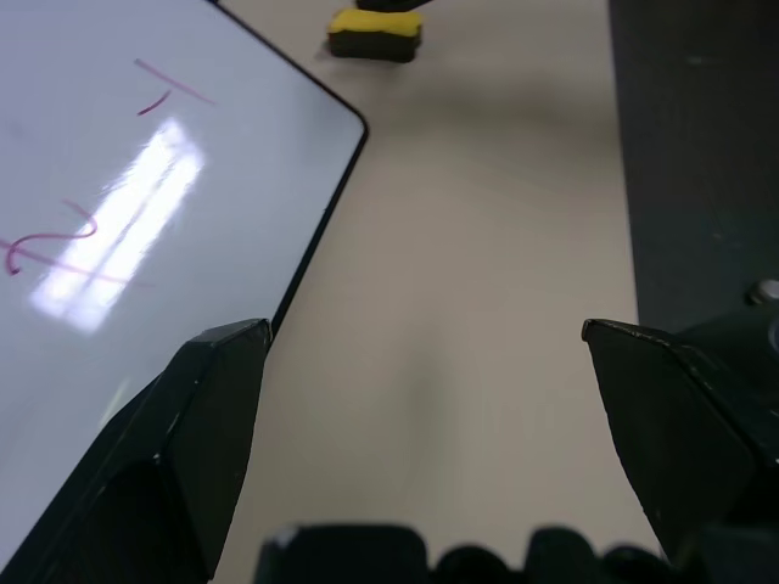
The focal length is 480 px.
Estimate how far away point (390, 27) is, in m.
0.316
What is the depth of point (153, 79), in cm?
20.5
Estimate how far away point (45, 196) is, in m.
0.165
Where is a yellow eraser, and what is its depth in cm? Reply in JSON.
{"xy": [356, 21], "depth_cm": 31.7}
